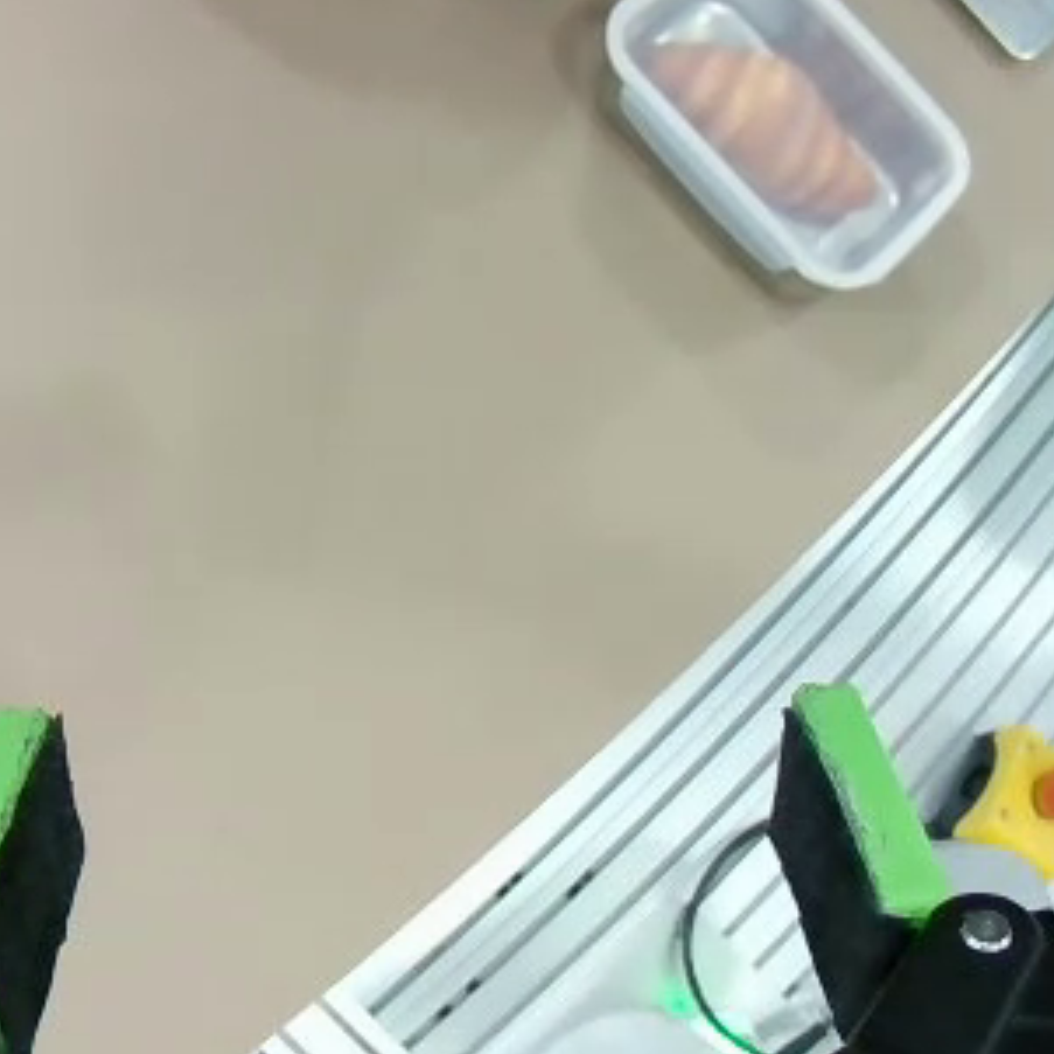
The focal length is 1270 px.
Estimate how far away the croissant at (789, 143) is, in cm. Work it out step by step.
Real span: about 12.7 cm
Opposite edges: (696, 42), (853, 212)
Apparent span = sqrt((853 - 696)^2 + (212 - 42)^2) = 231 px
Distance = focal length * real span / apparent span = 1270 * 12.7 / 231 = 69.8 cm
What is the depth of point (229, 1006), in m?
0.533
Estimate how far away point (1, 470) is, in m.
0.578
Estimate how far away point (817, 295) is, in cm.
66.3
